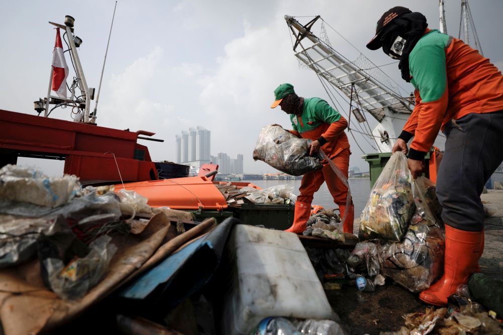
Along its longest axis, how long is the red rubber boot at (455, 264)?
approx. 0.40 m
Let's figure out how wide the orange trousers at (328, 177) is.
approx. 0.36 m
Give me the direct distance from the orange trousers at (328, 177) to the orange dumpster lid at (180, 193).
approx. 1.22 m
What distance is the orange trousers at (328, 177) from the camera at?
approx. 2.30 m
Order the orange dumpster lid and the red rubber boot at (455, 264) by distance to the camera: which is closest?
the red rubber boot
